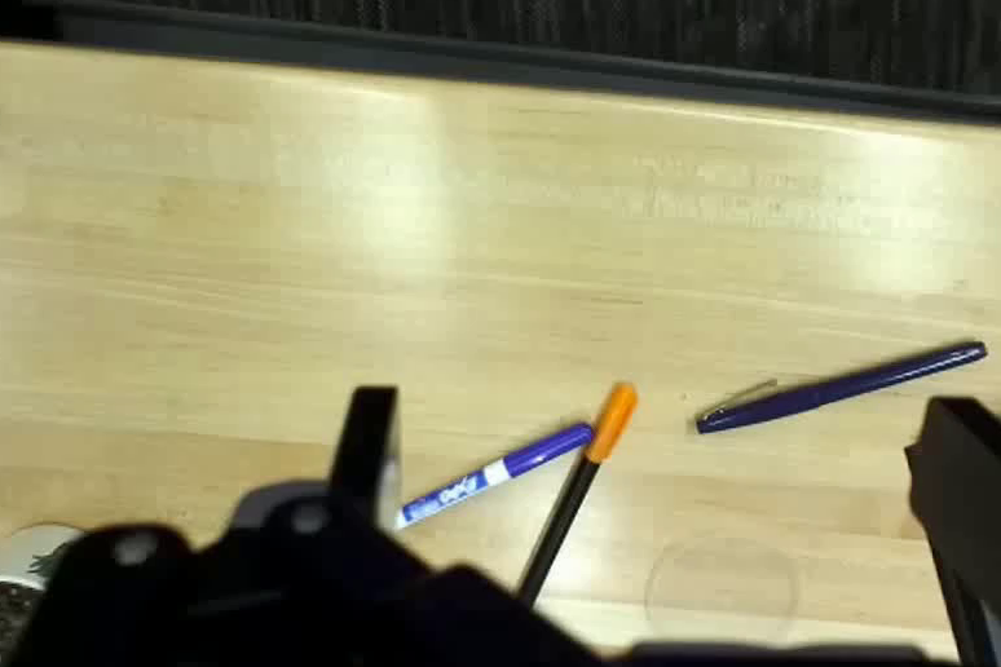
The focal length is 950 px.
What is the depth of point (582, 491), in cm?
47.6
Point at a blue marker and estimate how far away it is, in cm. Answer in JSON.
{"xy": [570, 438], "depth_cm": 46.8}
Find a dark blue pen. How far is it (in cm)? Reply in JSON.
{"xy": [801, 400], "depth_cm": 45.9}
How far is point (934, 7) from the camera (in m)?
1.302
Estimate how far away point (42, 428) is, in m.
0.479
